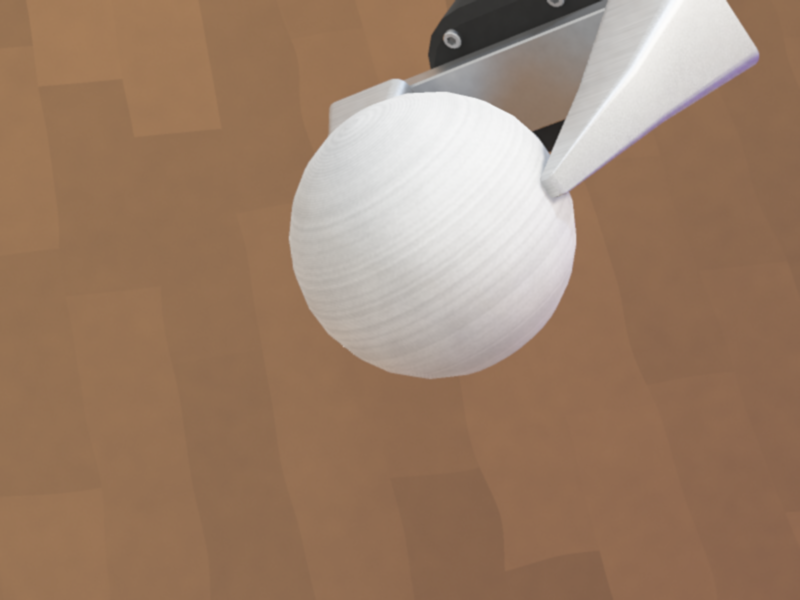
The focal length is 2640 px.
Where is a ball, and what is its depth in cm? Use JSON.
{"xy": [431, 235], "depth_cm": 58.3}
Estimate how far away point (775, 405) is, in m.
1.68
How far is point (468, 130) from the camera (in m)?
0.59
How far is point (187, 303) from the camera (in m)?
1.71
